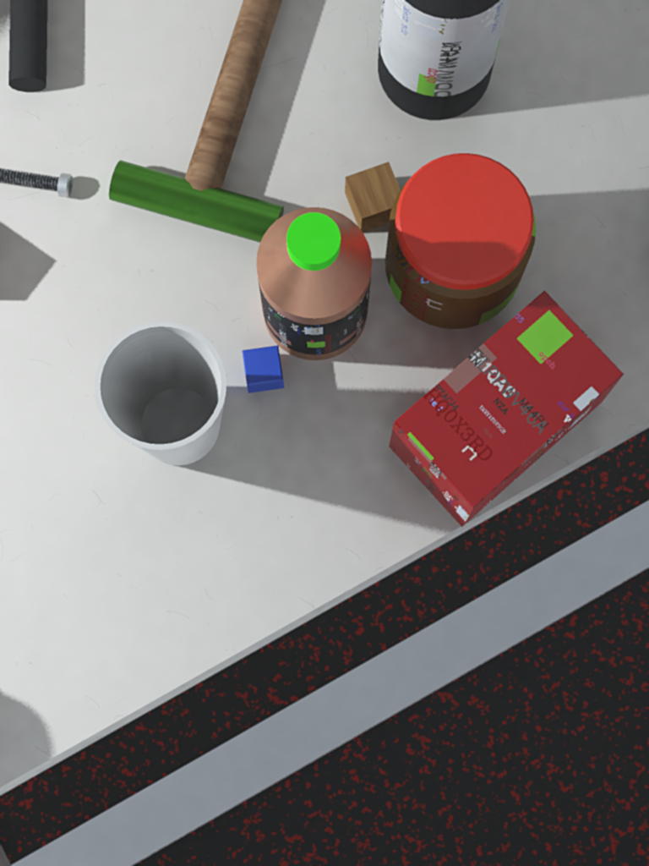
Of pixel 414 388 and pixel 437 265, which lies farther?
pixel 414 388

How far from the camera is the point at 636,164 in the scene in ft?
3.484

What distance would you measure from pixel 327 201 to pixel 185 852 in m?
1.000

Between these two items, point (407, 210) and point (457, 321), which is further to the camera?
point (457, 321)

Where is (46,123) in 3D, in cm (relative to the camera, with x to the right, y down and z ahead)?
(-18.4, -20.4, 106.8)

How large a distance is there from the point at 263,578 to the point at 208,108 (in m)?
0.306

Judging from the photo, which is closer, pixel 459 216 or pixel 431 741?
pixel 459 216

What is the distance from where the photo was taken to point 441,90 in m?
1.019

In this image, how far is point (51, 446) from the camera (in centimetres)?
102.6

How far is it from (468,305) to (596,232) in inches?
4.98

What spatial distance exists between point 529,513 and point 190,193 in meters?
0.957

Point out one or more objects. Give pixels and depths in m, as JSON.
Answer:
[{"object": "hammer", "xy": [213, 145], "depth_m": 1.038}, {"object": "box", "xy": [503, 408], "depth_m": 0.949}]

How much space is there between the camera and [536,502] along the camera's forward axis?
1.898 m

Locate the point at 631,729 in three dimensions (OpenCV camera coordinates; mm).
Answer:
(351, 339, 1847)

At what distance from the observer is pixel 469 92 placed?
103.7 cm

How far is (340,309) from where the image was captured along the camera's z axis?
936mm

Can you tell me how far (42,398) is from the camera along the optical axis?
3.385 ft

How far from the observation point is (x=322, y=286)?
92.0 cm
